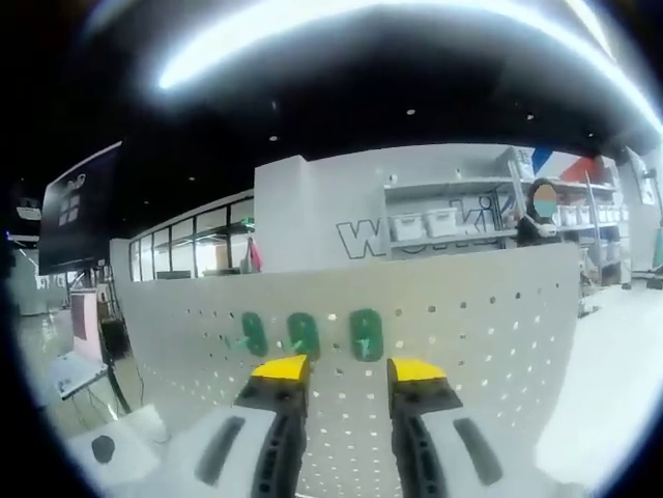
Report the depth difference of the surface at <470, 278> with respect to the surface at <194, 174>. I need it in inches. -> -99.3 inches
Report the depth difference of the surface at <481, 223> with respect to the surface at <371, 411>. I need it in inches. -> 88.1 inches
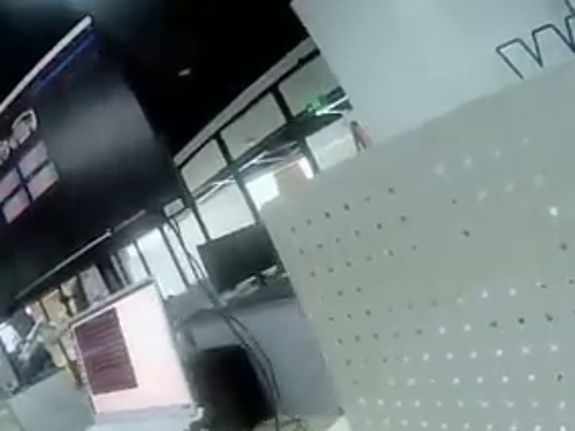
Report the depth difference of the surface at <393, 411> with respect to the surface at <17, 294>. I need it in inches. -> -9.9 inches
